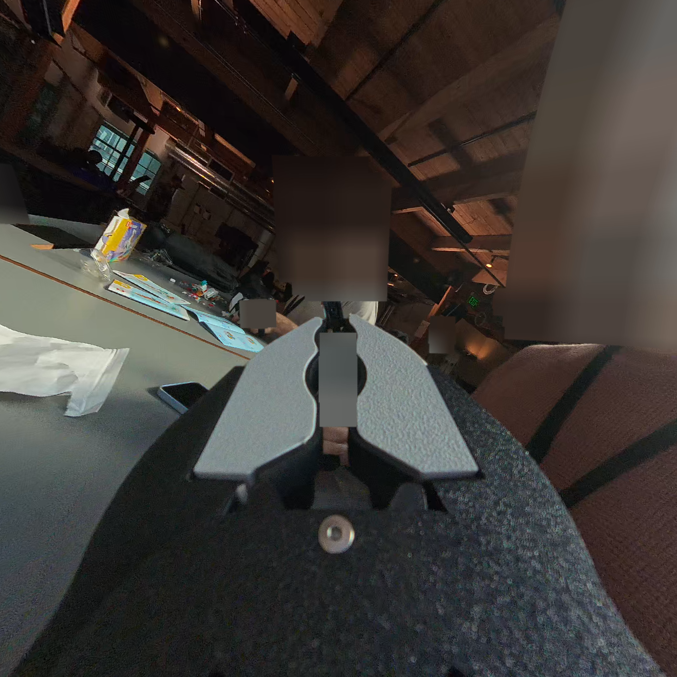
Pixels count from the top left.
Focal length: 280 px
What's the z-distance of the yellow lego box at [119, 234] from the camera (metres)?
=> 0.80
How far back is the dark phone at [183, 394] relative to the crumpled white paper bag at [62, 370], as seen by the camera (metres)?
=> 0.10
For this image, determine the depth of pixel [319, 132]. I need it in metres.
=> 4.49
Measure the straight-line distance from the grey tabletop at [73, 458] to the dark phone at [183, 394]. I need it in metres.
=> 0.16
When you look at this photo, can you tell me which of the two, pixel [81, 60] or the grey tabletop at [73, 458], is positioned farther away from the camera that took it?
=> pixel [81, 60]
I'd like the distance from the camera to pixel [456, 63]. I need it in metres.
=> 2.58
